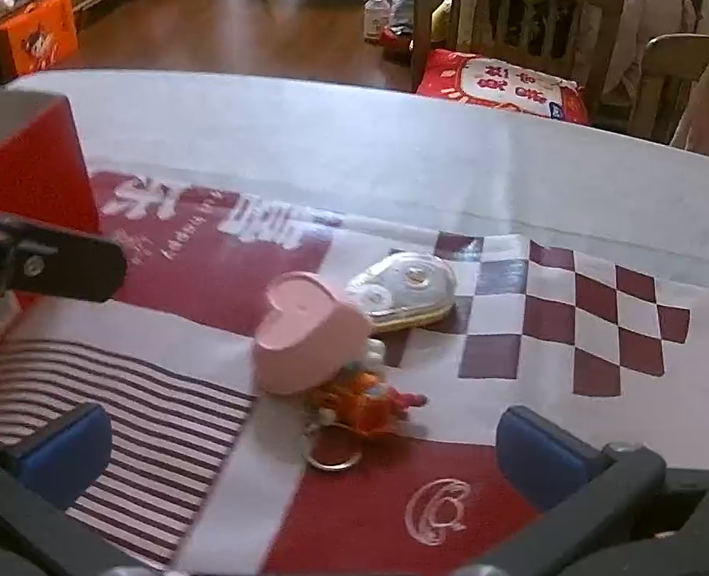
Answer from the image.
depth of the point at <46, 335>
Use meters. No need to be exact. 0.32
For the point at <313, 24> and the point at <238, 106>, how much farther from the camera is the first (meters)? No need to be exact. 2.24
camera to the point at <658, 50> distance pls
Use meters. No need to be exact. 0.76
Guess how far the point at <396, 344> is from the lens. Use meters. No need to be exact. 0.33
Find the depth of the point at <223, 70>. Use meters. No need to be exact. 2.37
